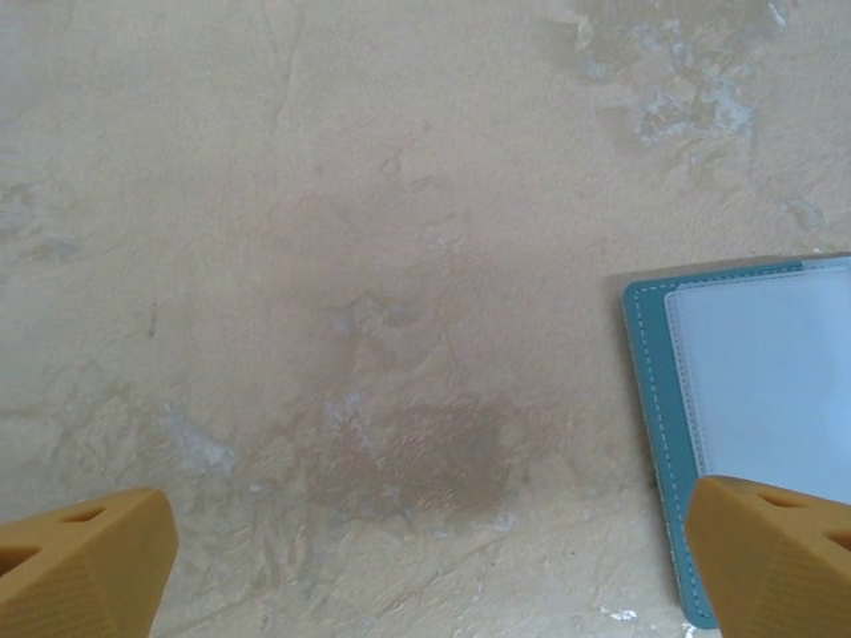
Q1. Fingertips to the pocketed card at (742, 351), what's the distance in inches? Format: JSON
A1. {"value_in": 4.8}

